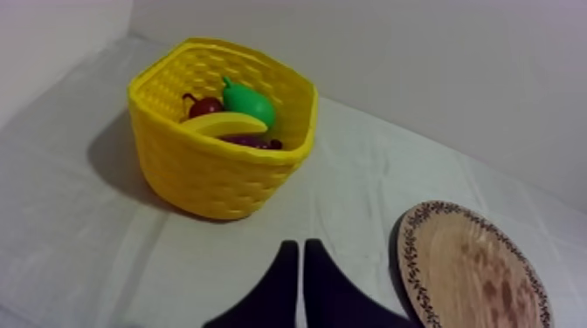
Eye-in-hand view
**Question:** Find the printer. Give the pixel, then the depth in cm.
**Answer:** printer not found

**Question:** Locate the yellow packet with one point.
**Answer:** not in frame

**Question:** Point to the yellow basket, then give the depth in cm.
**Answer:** 210,179, 31.3 cm

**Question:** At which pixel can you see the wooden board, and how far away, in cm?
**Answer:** 472,269, 41.0 cm

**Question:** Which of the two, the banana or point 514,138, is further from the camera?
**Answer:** point 514,138

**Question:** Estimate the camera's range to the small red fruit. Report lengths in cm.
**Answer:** about 44.2 cm

